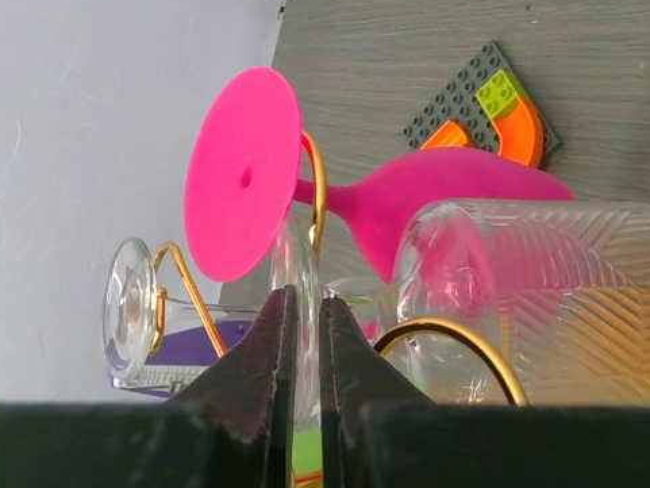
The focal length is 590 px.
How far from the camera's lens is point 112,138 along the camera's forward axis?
0.810m

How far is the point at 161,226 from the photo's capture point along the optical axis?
886mm

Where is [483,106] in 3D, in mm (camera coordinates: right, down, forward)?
(139, -121, 511)

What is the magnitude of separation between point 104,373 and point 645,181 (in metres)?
0.778

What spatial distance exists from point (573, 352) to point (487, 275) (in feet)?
0.101

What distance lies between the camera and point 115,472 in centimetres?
3.3

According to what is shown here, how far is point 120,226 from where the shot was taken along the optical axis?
848mm

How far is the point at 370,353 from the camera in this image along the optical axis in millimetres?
101

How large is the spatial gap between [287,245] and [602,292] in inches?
3.40

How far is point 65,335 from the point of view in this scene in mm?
841

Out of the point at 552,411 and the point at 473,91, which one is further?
the point at 473,91

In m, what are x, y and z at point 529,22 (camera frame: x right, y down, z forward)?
(0.180, -0.195, 0.511)

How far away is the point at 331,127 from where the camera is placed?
0.716 meters

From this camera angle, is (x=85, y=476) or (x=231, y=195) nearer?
(x=85, y=476)

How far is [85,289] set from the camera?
84.2 cm

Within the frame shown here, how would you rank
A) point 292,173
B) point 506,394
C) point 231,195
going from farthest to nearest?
point 231,195 → point 292,173 → point 506,394

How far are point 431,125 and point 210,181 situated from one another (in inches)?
15.58

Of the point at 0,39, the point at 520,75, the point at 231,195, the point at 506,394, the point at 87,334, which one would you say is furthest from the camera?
the point at 87,334

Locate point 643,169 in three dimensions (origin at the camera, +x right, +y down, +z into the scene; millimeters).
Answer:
(232, -54, 423)

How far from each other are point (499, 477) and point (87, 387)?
0.948m

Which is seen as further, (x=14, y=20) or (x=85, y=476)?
(x=14, y=20)

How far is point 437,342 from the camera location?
15.3 cm

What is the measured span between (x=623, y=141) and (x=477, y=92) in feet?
0.427
